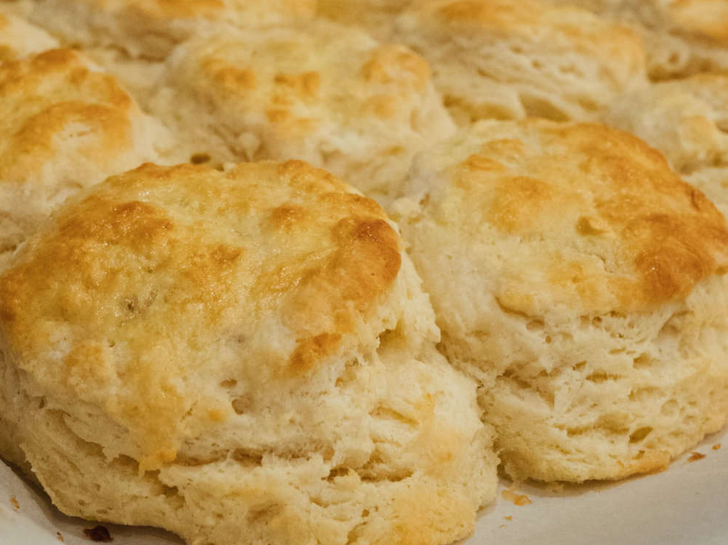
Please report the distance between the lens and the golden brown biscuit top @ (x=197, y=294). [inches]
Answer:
8
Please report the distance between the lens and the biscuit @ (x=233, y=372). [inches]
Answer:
8
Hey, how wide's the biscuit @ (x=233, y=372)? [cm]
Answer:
7
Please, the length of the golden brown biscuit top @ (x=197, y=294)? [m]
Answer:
0.06
